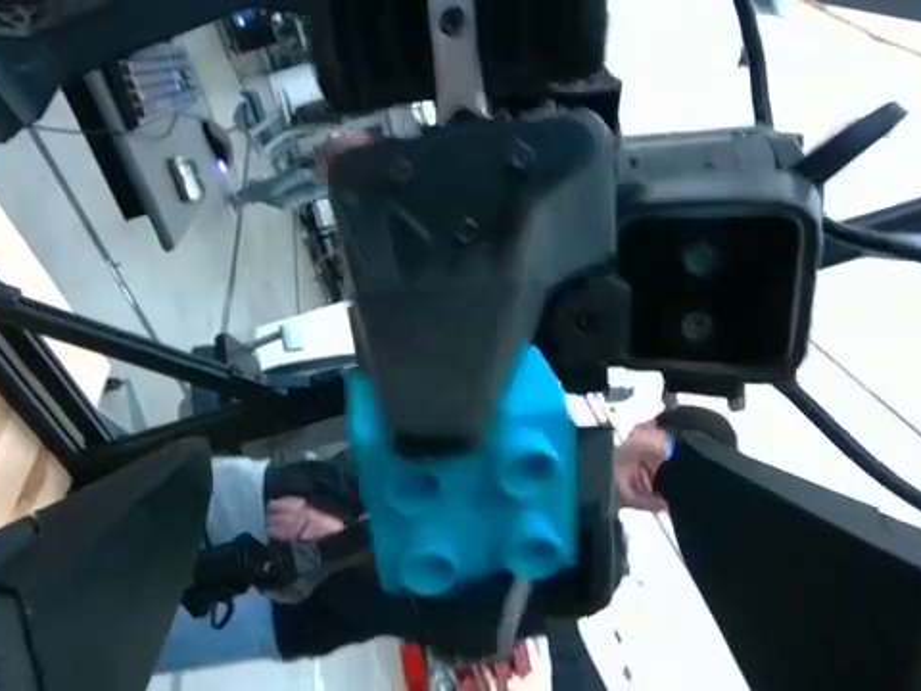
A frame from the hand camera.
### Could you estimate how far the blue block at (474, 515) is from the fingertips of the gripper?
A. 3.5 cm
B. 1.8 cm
B

